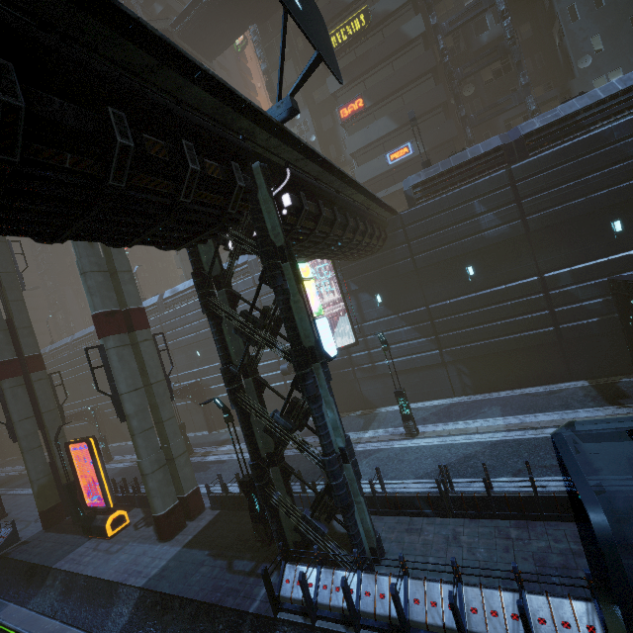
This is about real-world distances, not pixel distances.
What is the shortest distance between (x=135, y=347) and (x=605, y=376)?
77.3 ft

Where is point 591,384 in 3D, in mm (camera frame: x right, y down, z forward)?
(13925, 3425, 16000)

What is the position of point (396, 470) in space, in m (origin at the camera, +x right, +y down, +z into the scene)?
(3.43, 6.63, 13.64)

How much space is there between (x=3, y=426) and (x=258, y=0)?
68682 millimetres

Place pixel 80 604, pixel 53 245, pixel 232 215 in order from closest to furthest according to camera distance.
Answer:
pixel 232 215 < pixel 80 604 < pixel 53 245

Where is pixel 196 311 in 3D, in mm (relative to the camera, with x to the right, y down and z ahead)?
(-10803, -489, 28453)

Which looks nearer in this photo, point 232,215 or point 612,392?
point 232,215

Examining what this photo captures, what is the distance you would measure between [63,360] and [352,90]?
45095 mm

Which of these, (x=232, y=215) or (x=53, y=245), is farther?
(x=53, y=245)

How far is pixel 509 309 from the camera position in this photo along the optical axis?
17656 mm

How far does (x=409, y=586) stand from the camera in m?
7.40

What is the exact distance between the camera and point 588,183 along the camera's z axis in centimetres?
1548

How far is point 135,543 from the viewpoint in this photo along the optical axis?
46.4 ft

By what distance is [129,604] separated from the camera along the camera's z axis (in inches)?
440

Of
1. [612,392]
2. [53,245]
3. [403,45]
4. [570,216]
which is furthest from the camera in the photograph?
[53,245]

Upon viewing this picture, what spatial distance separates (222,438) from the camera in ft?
85.6

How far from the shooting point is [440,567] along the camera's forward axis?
8414 mm

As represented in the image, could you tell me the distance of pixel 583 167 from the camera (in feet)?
50.9

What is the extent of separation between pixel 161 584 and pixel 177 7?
59.1 m

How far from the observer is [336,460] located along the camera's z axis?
8.35 meters

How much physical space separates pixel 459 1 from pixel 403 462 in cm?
3710

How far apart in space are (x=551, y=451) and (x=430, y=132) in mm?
25535

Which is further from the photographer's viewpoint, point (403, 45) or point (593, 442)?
point (403, 45)
